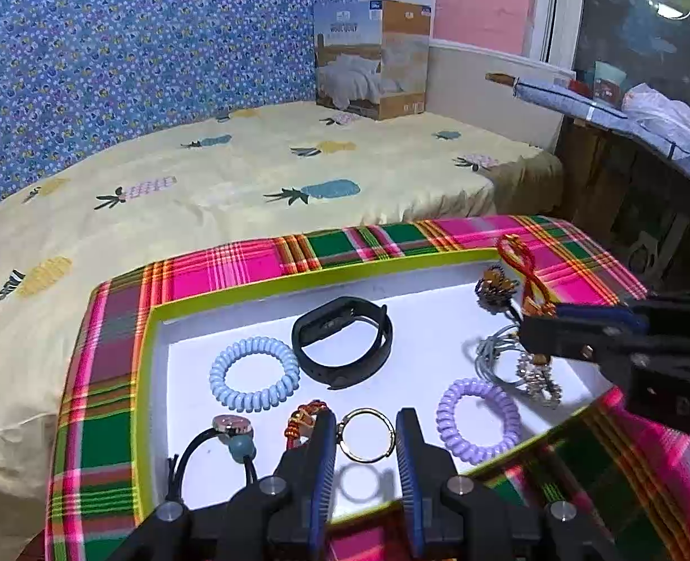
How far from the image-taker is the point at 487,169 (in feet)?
2.638

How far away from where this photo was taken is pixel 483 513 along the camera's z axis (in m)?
0.058

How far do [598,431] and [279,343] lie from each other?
0.726 ft

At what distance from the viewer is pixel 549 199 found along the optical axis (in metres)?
0.975

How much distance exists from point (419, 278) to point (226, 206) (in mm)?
417

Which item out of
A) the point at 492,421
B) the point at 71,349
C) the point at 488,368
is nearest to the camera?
the point at 492,421

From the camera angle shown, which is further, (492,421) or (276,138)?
(276,138)

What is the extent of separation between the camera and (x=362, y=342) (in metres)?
0.221

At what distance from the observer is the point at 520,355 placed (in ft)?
0.696

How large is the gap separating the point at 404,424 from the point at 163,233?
0.504 meters

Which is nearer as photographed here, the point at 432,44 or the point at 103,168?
the point at 103,168

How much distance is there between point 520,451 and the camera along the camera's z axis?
0.143m

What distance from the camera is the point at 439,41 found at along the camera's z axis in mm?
1171

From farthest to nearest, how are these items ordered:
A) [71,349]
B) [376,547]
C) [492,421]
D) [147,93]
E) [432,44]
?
[432,44] > [147,93] > [71,349] > [492,421] > [376,547]

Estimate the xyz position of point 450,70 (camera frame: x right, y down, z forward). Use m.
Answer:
(0.419, -0.902, 1.204)

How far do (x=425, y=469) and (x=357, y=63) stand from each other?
1423 millimetres

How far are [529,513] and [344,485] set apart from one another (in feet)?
0.347

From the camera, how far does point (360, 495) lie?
5.52 inches

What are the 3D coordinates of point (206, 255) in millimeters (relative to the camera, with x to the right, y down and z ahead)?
(-126, -26, 297)

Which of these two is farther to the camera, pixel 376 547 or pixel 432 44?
pixel 432 44

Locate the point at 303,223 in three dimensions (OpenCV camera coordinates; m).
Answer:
(-0.061, -0.084, 0.498)

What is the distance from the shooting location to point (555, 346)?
0.127 m

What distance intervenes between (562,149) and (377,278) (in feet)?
3.847
